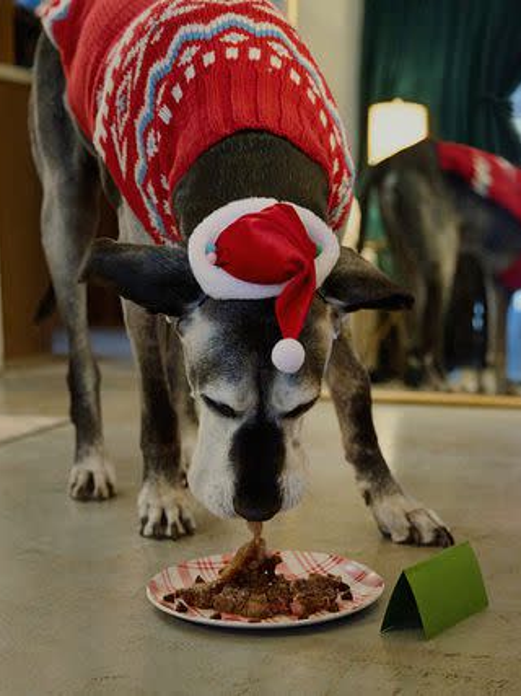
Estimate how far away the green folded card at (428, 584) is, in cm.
158.0
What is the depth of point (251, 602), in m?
1.735
